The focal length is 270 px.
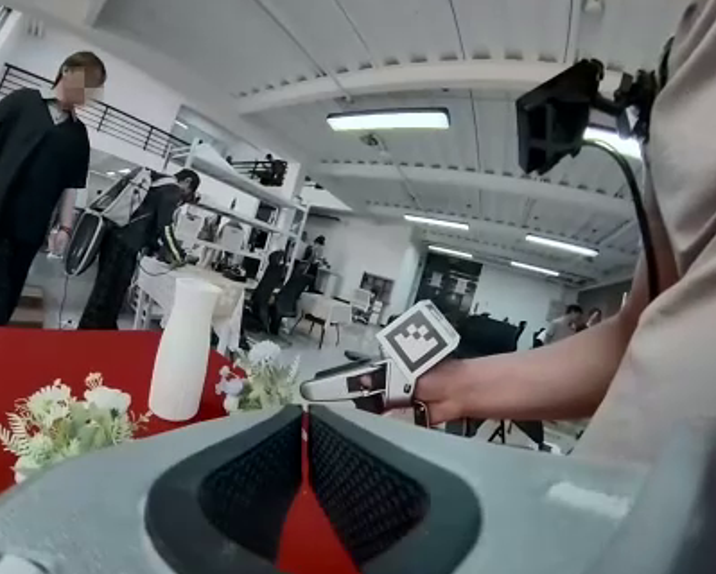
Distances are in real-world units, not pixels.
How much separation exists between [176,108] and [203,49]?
6.618 meters

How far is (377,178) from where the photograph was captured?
4.180 m

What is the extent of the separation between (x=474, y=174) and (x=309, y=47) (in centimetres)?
259.9

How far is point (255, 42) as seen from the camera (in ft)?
5.799

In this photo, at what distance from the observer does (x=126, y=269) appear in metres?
1.351

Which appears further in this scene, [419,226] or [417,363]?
[419,226]

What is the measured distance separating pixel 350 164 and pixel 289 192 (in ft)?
3.631

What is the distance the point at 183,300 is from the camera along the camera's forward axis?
370 millimetres

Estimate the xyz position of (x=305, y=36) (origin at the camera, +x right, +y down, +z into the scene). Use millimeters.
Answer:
(-344, -2049, 1696)

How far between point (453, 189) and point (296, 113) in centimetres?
260.1

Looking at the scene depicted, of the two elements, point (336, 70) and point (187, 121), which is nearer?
point (336, 70)

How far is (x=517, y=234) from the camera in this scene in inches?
187.37

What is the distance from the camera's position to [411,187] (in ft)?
14.461

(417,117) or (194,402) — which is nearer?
(194,402)

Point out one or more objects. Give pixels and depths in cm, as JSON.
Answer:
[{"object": "vase", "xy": [176, 345], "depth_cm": 36.7}]

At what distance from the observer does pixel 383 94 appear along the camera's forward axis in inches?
91.71

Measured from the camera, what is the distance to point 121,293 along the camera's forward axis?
1348 millimetres

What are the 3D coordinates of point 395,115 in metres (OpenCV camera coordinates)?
(0.362, -1.454, 2.100)
